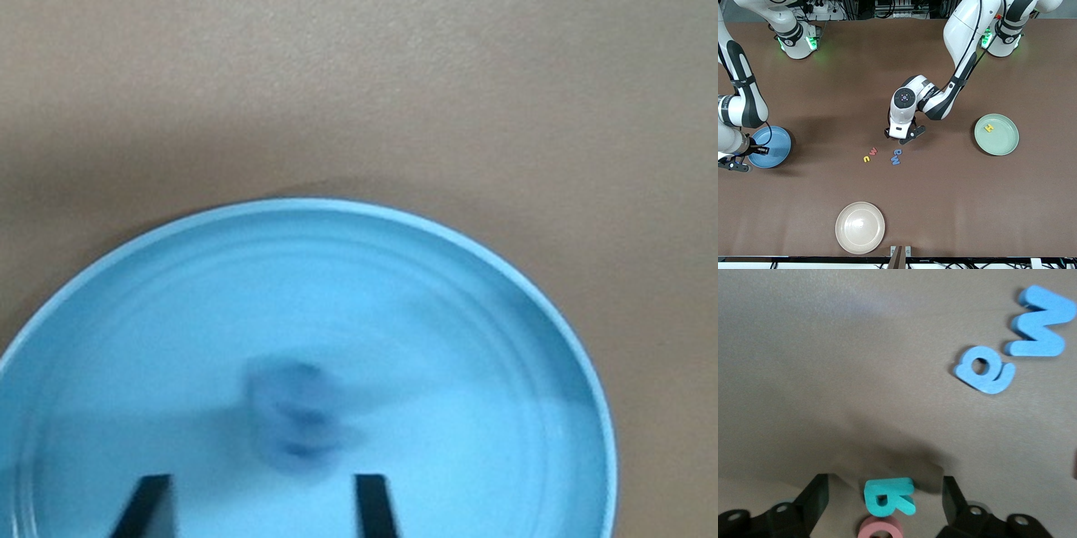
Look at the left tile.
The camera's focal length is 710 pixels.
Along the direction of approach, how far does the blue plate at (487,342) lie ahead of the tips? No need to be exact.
Around 6 centimetres to go.
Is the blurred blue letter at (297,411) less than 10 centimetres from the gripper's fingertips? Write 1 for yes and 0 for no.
1
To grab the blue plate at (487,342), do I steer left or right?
Right, as far as I can tell.
